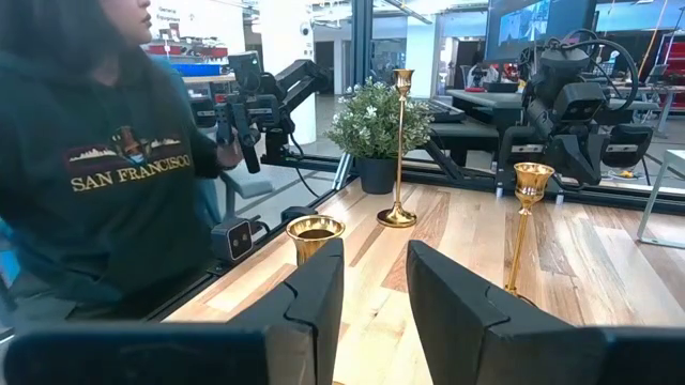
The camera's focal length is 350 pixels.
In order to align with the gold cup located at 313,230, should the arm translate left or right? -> left
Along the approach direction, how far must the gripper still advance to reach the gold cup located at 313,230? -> around 0.088m
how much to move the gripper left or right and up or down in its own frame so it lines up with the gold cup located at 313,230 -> 0.028m left, then 0.036m down
